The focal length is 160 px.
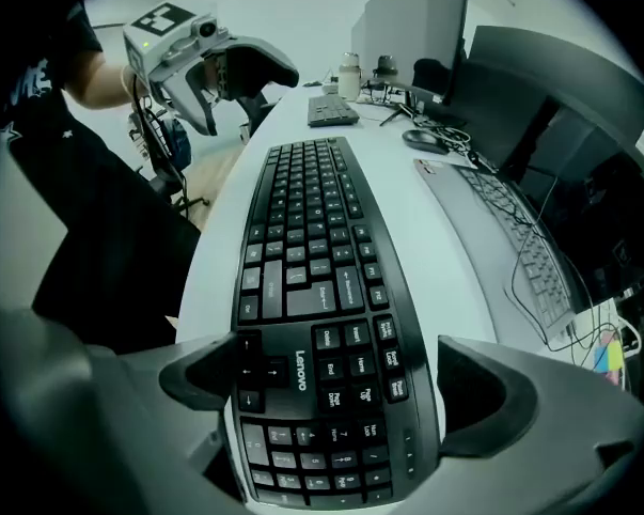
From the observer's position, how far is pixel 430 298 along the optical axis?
127 millimetres

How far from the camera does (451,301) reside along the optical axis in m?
0.123

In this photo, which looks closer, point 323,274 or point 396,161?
point 323,274

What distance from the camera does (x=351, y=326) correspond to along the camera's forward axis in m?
0.104

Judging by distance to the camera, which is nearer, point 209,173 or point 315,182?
point 315,182

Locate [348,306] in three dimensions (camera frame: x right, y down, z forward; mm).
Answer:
(19, 35, 111)

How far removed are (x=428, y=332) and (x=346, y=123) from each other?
1.532ft

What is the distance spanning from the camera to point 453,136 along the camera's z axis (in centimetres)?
30.5

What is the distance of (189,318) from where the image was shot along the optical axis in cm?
13.3

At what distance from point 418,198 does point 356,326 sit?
190mm

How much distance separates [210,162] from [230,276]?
8.642 feet

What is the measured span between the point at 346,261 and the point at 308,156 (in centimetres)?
18.7

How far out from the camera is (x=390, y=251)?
0.433 feet

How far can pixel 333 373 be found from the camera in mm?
100

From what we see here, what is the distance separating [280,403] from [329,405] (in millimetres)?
35

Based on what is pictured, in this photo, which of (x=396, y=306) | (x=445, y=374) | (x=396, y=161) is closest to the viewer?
(x=445, y=374)

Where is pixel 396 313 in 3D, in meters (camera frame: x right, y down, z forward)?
(0.053, 0.040, 0.105)

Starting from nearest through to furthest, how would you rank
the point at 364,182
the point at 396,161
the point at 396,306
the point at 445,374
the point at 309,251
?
the point at 445,374 < the point at 396,306 < the point at 309,251 < the point at 364,182 < the point at 396,161

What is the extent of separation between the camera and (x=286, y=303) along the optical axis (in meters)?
0.118

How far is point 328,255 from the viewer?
136mm

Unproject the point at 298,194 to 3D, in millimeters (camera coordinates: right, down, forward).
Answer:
(-27, -71, 176)

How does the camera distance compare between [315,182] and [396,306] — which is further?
[315,182]

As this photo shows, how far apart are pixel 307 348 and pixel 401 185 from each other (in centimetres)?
23.3
